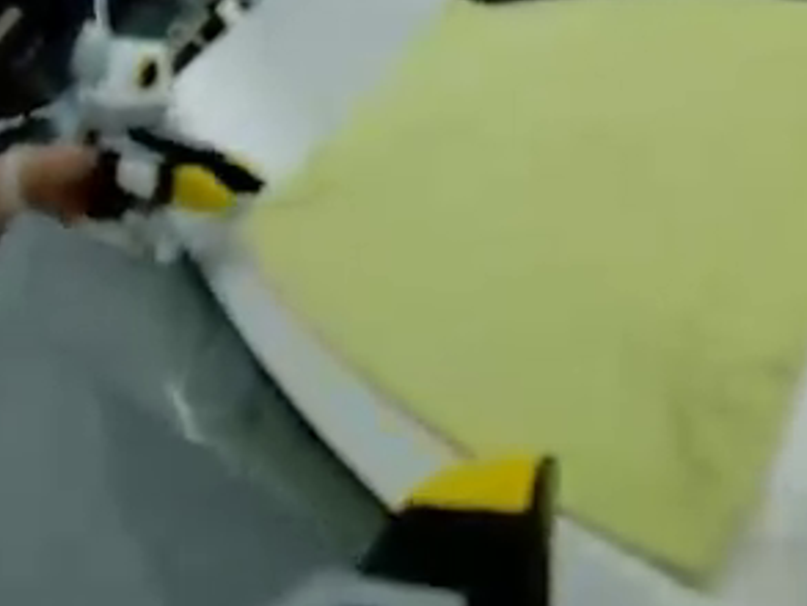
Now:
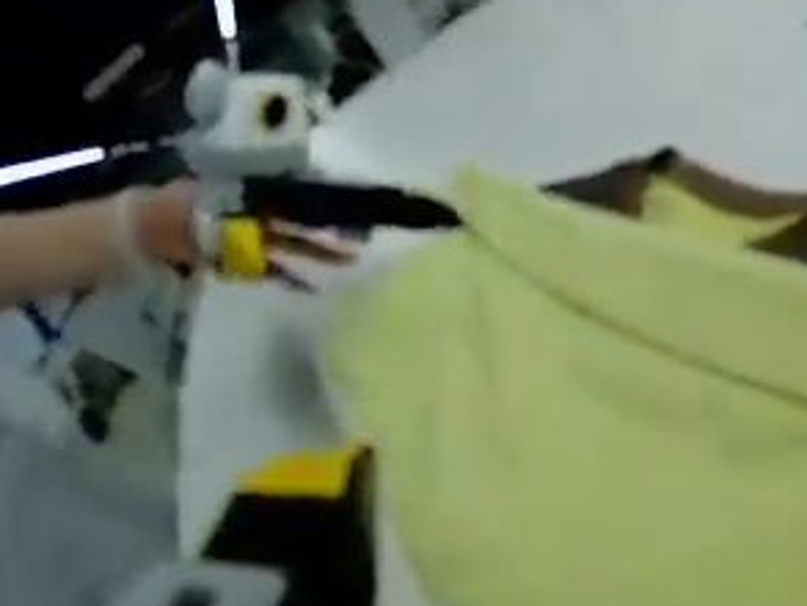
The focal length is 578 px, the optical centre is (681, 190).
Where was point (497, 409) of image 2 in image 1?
[581, 25]
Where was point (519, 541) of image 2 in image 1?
[634, 57]
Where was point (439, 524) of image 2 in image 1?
[560, 79]
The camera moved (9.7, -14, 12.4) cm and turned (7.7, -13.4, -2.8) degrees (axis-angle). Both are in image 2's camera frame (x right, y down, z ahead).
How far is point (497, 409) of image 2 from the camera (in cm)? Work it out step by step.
Same point in image 1: (581, 25)
Lens distortion: too large to triangulate
Estimated depth ≈ 21.3 cm
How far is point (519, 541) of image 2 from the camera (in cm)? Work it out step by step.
Same point in image 1: (634, 57)
Lens distortion: too large to triangulate
Estimated depth ≈ 15.7 cm
